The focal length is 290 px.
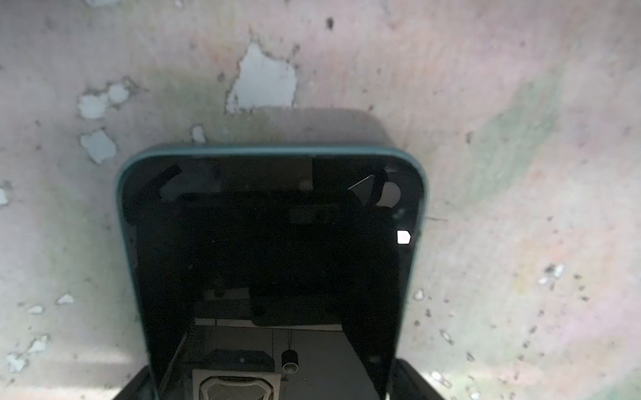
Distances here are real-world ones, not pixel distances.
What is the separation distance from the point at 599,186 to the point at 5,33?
0.147 m

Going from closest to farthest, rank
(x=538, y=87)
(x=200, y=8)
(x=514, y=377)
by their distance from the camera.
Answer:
(x=200, y=8), (x=538, y=87), (x=514, y=377)

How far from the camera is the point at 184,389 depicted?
0.267 ft

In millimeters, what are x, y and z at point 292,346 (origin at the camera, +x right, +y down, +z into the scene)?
(-9, 40, 83)

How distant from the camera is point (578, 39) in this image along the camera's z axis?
7.7 centimetres

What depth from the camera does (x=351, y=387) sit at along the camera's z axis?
0.296 feet

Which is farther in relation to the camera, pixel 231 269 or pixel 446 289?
pixel 446 289

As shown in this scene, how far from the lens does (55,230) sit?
0.065 m

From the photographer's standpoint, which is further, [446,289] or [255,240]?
[446,289]

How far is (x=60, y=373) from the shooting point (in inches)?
3.14

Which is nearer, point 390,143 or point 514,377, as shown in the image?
point 390,143

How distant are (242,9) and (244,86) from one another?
0.014m

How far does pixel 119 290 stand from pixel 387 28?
93mm

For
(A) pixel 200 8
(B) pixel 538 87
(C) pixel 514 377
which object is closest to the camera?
(A) pixel 200 8

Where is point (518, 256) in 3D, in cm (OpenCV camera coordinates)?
(5.6, 1.6, 9.5)

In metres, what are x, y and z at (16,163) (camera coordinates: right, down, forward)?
(-0.073, -0.008, 0.059)

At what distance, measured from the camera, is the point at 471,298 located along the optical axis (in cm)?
9.7

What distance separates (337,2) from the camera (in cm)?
6.3

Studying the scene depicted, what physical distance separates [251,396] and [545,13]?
0.118 m

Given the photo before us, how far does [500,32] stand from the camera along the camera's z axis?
73 mm

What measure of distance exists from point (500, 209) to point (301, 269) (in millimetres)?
57

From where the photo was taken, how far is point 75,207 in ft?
0.213
